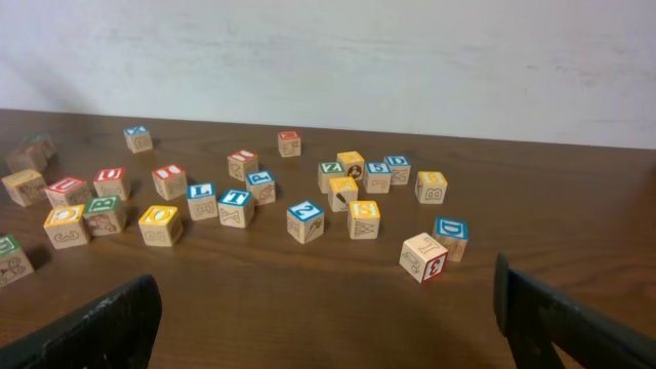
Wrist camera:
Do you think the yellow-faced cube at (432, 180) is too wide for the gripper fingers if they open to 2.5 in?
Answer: No
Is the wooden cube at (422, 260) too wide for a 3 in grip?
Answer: No
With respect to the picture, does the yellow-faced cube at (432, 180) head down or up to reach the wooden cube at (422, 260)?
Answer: Down
